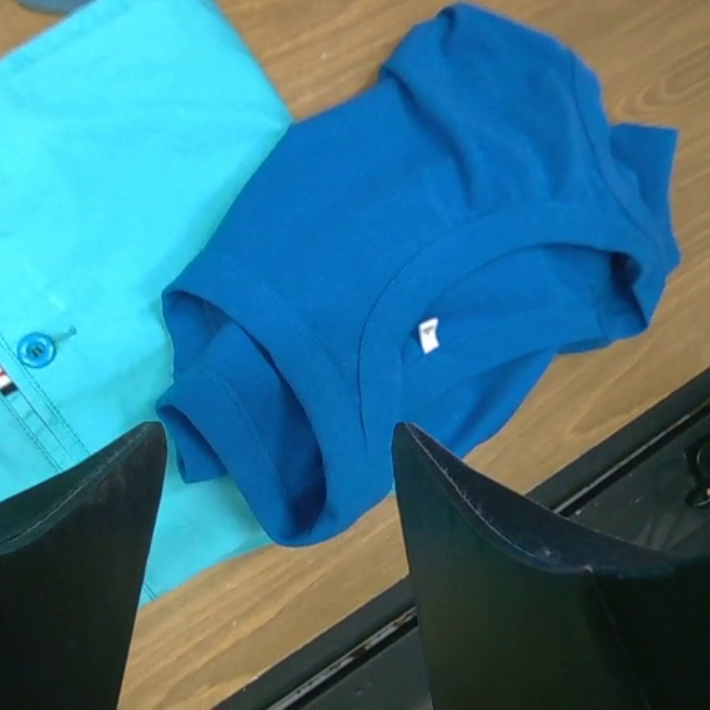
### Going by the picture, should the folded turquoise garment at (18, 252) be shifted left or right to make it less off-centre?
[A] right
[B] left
[A] right

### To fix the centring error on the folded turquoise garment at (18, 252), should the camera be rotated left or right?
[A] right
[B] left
[B] left

